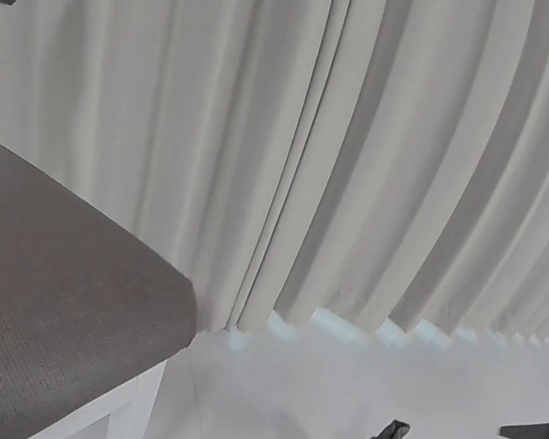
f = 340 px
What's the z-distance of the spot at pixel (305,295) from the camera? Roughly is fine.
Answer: 84 cm.
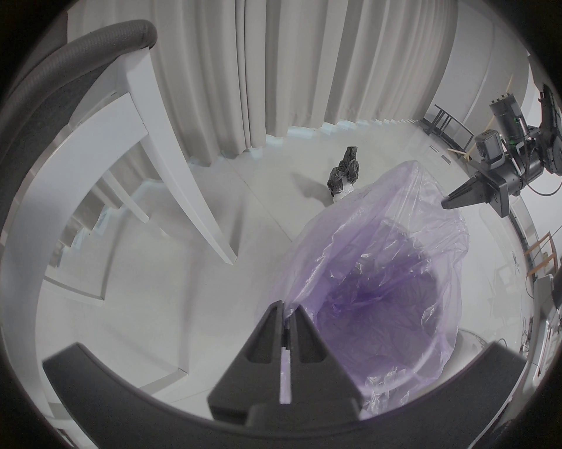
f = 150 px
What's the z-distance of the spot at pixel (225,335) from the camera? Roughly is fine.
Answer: 29 cm.
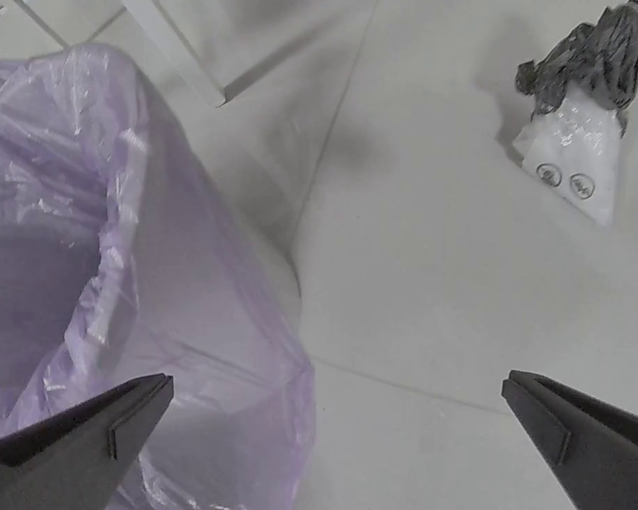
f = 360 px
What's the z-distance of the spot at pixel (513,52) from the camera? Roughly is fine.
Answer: 34 cm.
